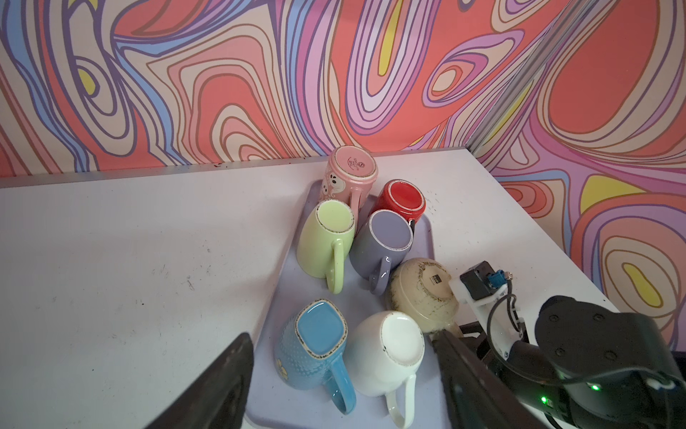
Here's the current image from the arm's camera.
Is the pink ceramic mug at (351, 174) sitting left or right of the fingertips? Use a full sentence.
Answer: Relative to the end effector, the pink ceramic mug at (351, 174) falls on the right.
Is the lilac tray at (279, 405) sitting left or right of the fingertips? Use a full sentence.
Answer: Relative to the end effector, the lilac tray at (279, 405) falls on the left.
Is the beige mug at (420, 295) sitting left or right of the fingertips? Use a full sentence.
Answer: Relative to the end effector, the beige mug at (420, 295) falls on the right.
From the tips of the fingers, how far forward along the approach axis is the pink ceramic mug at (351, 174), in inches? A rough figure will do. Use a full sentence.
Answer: The along-axis distance from the fingertips to the pink ceramic mug at (351, 174) works out to 12 inches.
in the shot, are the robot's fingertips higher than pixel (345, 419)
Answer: Yes.
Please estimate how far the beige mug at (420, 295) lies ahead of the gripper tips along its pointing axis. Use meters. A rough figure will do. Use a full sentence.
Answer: Along the tool axis, the beige mug at (420, 295) sits beyond the tool tip by 0.18 meters.
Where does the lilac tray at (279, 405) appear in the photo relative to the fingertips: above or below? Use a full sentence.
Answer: In the photo, the lilac tray at (279, 405) is below the fingertips.
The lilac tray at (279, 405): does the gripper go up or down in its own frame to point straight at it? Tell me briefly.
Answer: The gripper should go down.
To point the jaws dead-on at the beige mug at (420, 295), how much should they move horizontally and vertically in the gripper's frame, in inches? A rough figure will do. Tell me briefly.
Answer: Shift 4 inches to the right and 6 inches down.
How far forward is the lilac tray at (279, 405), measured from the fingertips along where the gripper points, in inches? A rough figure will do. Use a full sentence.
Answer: The gripper's remaining advance to be level with the lilac tray at (279, 405) is 4 inches.
